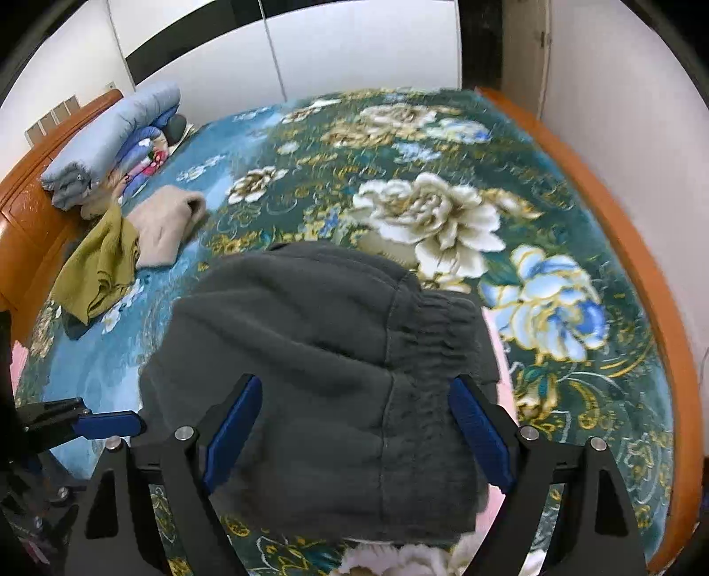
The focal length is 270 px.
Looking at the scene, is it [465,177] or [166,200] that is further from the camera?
[166,200]

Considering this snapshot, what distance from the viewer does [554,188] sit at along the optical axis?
447mm

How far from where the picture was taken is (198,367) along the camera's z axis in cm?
13.5

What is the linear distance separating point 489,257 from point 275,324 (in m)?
0.349

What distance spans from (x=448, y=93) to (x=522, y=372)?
1.240 meters

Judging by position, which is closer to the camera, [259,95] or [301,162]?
[301,162]

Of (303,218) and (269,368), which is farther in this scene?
(303,218)

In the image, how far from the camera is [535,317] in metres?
0.304

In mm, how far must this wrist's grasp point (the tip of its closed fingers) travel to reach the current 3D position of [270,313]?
57

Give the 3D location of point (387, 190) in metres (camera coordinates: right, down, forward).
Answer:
(0.067, -0.223, 0.498)

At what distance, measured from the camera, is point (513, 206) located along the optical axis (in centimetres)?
42.6

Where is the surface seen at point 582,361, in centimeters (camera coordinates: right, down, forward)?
(29.8, 7.4, 25.2)

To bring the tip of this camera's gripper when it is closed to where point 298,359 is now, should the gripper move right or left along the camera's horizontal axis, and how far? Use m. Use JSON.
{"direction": "left", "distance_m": 0.028}

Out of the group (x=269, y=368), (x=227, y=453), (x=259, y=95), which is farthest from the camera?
(x=259, y=95)

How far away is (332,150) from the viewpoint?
637 mm

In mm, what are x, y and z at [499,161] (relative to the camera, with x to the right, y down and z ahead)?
(353, -345, 520)

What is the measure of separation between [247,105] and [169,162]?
2.278 ft

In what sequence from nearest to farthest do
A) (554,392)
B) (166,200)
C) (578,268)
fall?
1. (554,392)
2. (578,268)
3. (166,200)

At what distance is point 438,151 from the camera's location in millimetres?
567

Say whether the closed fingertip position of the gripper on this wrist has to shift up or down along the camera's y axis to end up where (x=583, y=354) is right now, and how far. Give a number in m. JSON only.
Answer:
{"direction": "down", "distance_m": 0.029}

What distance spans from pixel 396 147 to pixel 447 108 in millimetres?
432

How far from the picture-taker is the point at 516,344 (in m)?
0.292

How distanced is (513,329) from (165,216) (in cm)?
69.1

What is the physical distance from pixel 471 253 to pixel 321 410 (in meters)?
0.349

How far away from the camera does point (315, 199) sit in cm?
51.7

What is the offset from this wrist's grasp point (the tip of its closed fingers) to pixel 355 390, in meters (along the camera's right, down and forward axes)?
(0.000, 0.004, -0.006)

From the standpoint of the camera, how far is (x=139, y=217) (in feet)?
1.854
